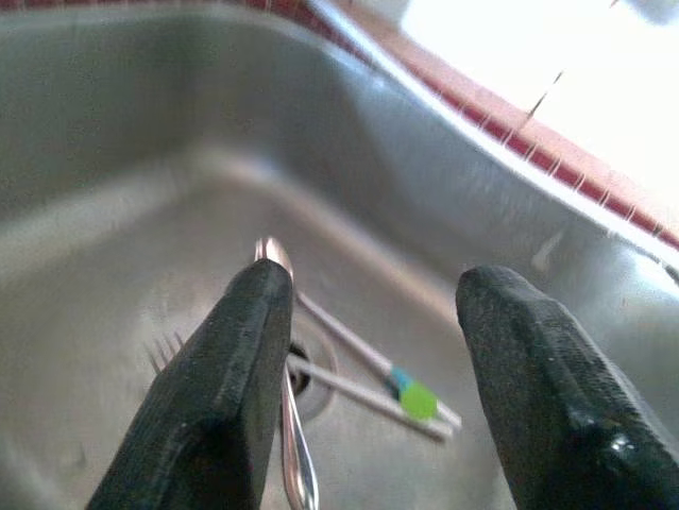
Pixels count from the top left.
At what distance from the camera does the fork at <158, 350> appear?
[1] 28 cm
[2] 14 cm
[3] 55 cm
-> [1]
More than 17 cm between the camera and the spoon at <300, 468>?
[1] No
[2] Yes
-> [2]
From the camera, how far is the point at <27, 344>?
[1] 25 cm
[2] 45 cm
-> [1]
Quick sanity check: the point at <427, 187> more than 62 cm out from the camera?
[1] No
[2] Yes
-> [1]
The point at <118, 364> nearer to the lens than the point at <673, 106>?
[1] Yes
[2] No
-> [1]
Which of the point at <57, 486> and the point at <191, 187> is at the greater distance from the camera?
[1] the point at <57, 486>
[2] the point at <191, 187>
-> [2]
